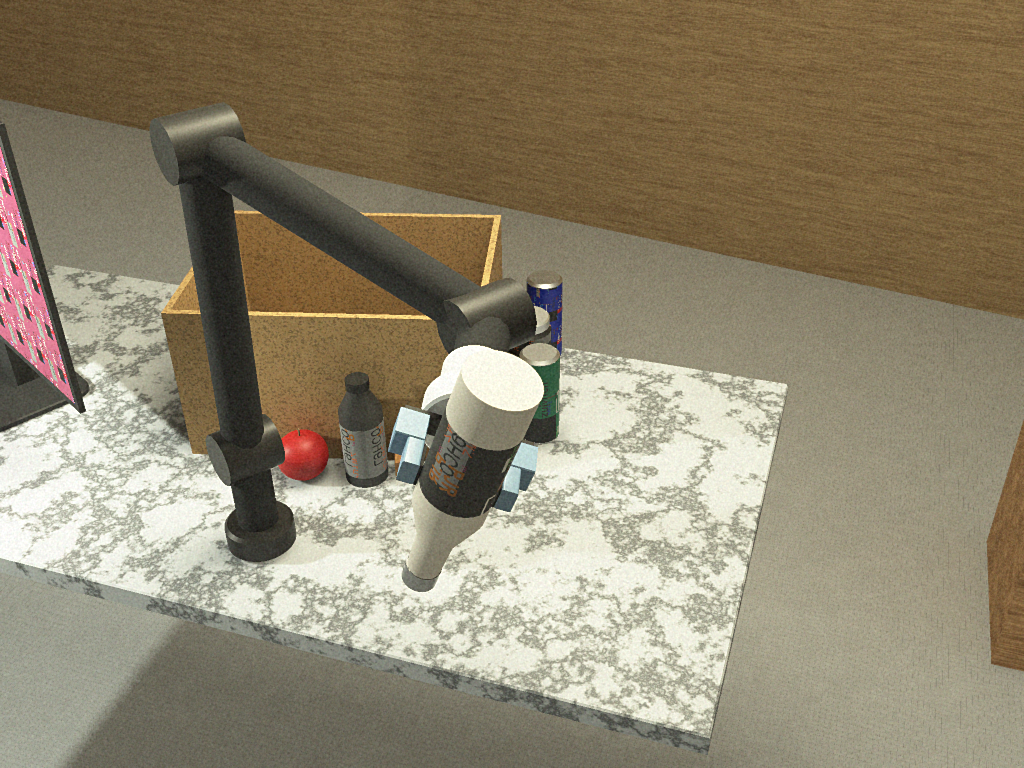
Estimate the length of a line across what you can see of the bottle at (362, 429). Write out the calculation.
Actual size ≈ 5.5 cm
Edge pixels: (340, 432), (383, 427)
Size in the image = √((383 − 340)² + (432 − 427)²) = 43 px
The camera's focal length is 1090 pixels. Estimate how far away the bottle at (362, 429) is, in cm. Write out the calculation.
Depth = focal length × actual size ÷ size in the image = 1090 × 5.5 ÷ 43 = 139.4 cm
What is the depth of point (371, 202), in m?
4.410
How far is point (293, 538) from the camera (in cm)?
131.5
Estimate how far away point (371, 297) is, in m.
1.657
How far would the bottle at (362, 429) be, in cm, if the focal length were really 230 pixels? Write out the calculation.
Depth = focal length × actual size ÷ size in the image = 230 × 5.5 ÷ 43 = 29.4 cm
